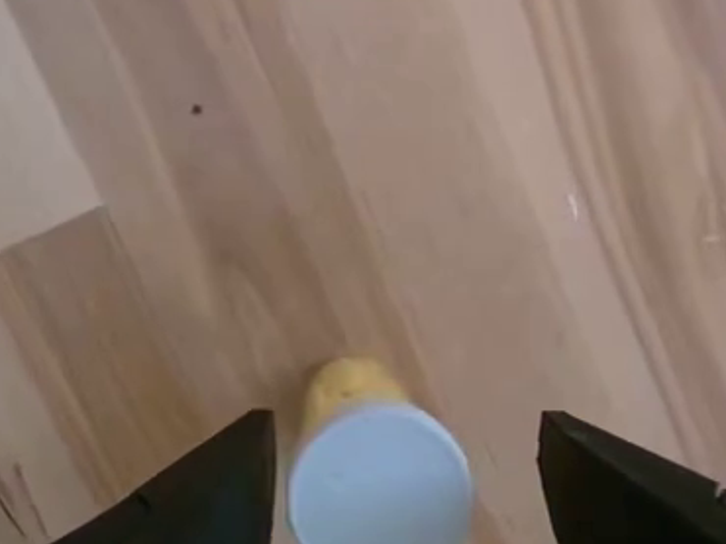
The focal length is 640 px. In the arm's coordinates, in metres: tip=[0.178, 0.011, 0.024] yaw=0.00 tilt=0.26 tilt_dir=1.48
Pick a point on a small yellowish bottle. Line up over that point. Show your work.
Small yellowish bottle: pixel (375, 486)
Going straight down, the gripper lands at: (419, 433)
Gap right in the picture ≈ -0.008 m
Gap up in the picture ≈ -0.002 m
Picture right, in the arm's axes = (cos(yaw), sin(yaw)) = (cos(0.00), sin(0.00)) = (1.000, 0.000)
Picture up, in the arm's axes = (-sin(yaw), cos(yaw)) = (0.000, 1.000)
Move = gap right × picture right + gap up × picture up = -0.008 × (1.000, 0.000) + (-0.002) × (0.000, 1.000) = (-0.008, -0.002) m
Target = tip + move = (0.178, 0.011) + (-0.008, -0.002) = (0.170, 0.009) m
Length of the move = √((-0.008)² + (-0.002)²) = 0.008 m
Lined up before moving (within 0.02 m)? 0.008 < 0.02, so yes
